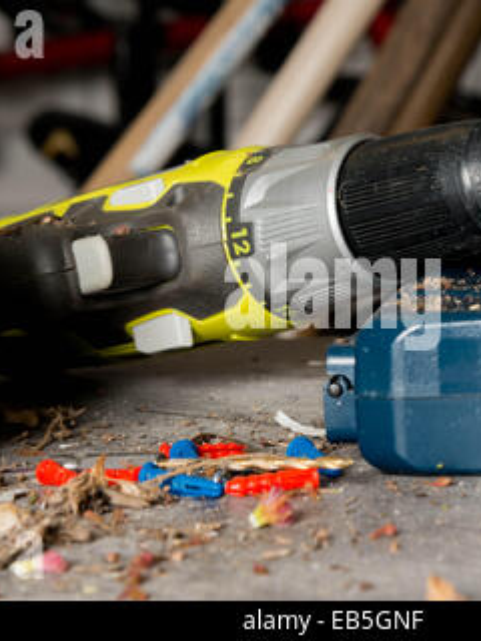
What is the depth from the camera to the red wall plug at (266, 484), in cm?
54.3
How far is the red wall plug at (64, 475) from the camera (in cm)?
55.9
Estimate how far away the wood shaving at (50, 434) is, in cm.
62.8
